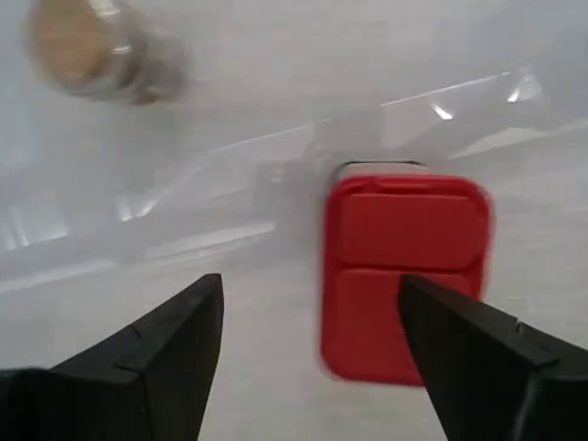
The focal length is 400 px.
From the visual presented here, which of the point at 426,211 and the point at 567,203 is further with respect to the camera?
the point at 567,203

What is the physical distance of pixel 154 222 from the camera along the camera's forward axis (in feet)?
0.719

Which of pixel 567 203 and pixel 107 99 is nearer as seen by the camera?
pixel 107 99

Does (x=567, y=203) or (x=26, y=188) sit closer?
(x=567, y=203)

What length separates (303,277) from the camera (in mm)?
215

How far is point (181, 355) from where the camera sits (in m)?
0.072

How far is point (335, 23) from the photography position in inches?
7.35

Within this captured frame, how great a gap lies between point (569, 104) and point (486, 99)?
3.5cm

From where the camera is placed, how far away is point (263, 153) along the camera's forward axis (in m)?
0.204

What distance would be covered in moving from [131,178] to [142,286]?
0.063 metres

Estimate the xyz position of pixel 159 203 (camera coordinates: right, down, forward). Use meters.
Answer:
(-0.074, -0.009, 0.216)

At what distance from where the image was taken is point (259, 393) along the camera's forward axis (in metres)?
0.234

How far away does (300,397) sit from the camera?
0.231 m

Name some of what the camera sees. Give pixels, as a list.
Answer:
- red tin (402, 268)

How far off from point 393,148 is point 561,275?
102 mm

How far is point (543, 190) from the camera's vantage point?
191mm

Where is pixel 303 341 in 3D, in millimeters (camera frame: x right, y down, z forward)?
(5, 67, 223)

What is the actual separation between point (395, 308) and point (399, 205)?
34mm
